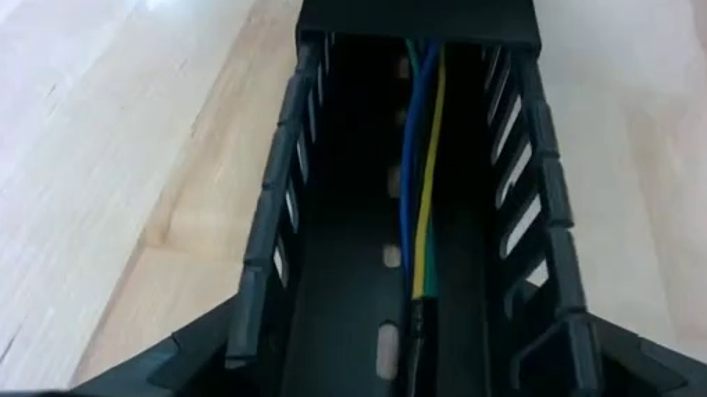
Point (15, 193) is how far from the camera? A rough figure will do. 13 cm.
whats closer to the camera point (107, 247) or point (60, 7) The closer one is point (107, 247).
Distance of point (270, 229) from the lens? A rough figure will do. Depth: 8 cm.
